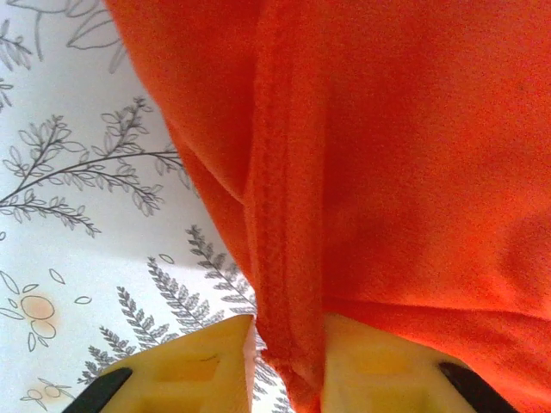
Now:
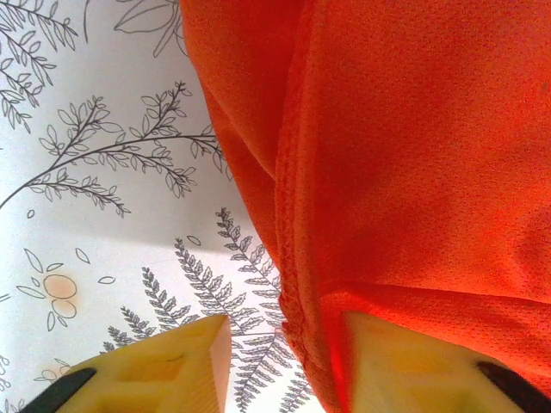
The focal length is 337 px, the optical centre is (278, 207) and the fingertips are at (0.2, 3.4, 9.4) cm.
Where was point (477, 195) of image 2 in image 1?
[453, 205]
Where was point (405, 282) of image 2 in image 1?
[383, 298]
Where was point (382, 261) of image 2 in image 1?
[358, 277]
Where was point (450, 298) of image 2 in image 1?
[433, 315]
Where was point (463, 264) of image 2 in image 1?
[445, 278]
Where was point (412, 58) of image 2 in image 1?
[378, 65]
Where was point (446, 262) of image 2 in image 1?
[427, 280]
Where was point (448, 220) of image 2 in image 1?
[425, 232]
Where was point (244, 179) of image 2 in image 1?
[211, 197]
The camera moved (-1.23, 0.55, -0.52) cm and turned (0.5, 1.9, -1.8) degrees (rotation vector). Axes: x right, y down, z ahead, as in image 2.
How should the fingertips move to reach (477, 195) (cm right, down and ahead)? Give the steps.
Match in image 1: (453, 205)
Lens distortion: small
Corrected for the turn = (453, 205) rotated by (-0.5, -1.9, 1.8) degrees = (439, 213)
Parallax in x = 439 − 477 = -38 px
Pixels from centre = 439 − 278 = 161 px
Depth = (focal length × move right − pixels from centre × move ahead) ÷ parallax = (337 × (-1.23) − 161 × (-0.52)) ÷ (-38) = (-414.51 − (-83.72)) ÷ (-38) = -330.79 ÷ (-38) = 8.7 cm
Right of the camera = (x − centre x) × depth ÷ focal length = (477 − 278) × 8.7 ÷ 337 = 5.1 cm
Down from the camera = (y − centre y) × depth ÷ focal length = (195 − 207) × 8.7 ÷ 337 = -0.3 cm
From the fingertips = (right, down, depth) − fingertips = (5.1, -0.3, 8.7) − (0.2, 3.4, 9.4) = (4.9, -3.7, -0.7) cm
Is that point where the fingertips would close? no
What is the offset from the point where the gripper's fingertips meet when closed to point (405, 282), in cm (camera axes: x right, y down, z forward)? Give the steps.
Match in image 1: (383, 298)
Lens distortion: small
Corrected for the turn = (383, 298) rotated by (-0.5, -1.9, 1.8) degrees = (368, 303)
Parallax in x = 368 − 405 = -37 px
Pixels from centre = 368 − 278 = 90 px
Depth = (focal length × move right − pixels from centre × move ahead) ÷ parallax = (337 × (-1.23) − 90 × (-0.52)) ÷ (-37) = (-414.51 − (-46.8)) ÷ (-37) = -367.71 ÷ (-37) = 9.9 cm
Right of the camera = (x − centre x) × depth ÷ focal length = (405 − 278) × 9.9 ÷ 337 = 3.7 cm
Down from the camera = (y − centre y) × depth ÷ focal length = (282 − 207) × 9.9 ÷ 337 = 2.2 cm
From the fingertips = (right, down, depth) − fingertips = (3.7, 2.2, 9.9) − (0.2, 3.4, 9.4) = (3.5, -1.2, 0.5) cm
Is that point where the fingertips would close? maybe
